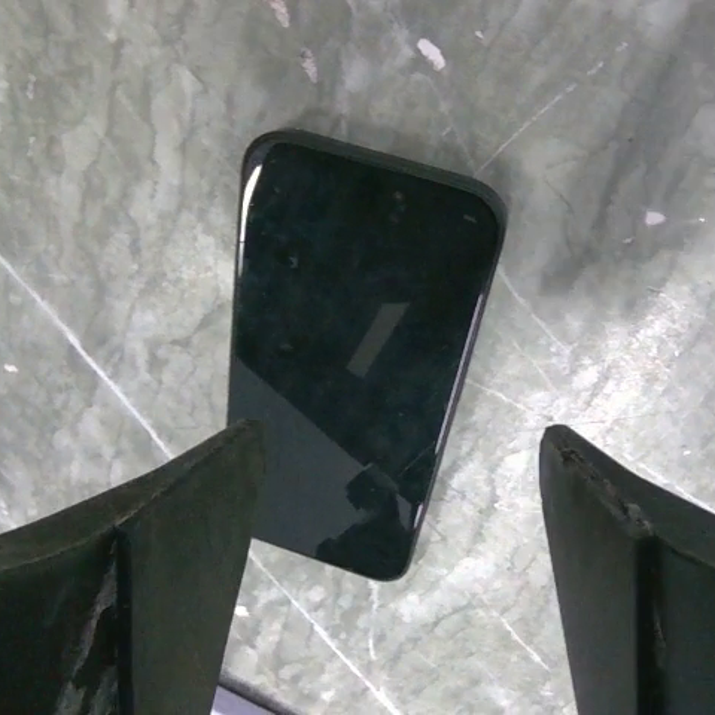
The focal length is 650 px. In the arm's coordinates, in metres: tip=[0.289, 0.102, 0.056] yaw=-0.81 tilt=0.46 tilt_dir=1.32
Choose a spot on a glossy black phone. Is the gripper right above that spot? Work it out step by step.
Glossy black phone: pixel (365, 343)
Going straight down, the gripper lands at: (443, 357)
Offset right in the image ≈ -0.023 m
Offset up in the image ≈ 0.002 m
Image right, in the arm's axes = (cos(yaw), sin(yaw)) = (cos(-0.81), sin(-0.81)) = (0.689, -0.724)
Image up, in the arm's axes = (-sin(yaw), cos(yaw)) = (0.724, 0.689)
Move = offset right × image right + offset up × image up = -0.023 × (0.689, -0.724) + 0.002 × (0.724, 0.689) = (-0.014, 0.018) m
New position = tip + move = (0.289, 0.102) + (-0.014, 0.018) = (0.275, 0.120) m
Distance to move = √((-0.014)² + 0.018²) = 0.023 m
Lined up (within 0.02 m)? 0.023 ≥ 0.02, so no
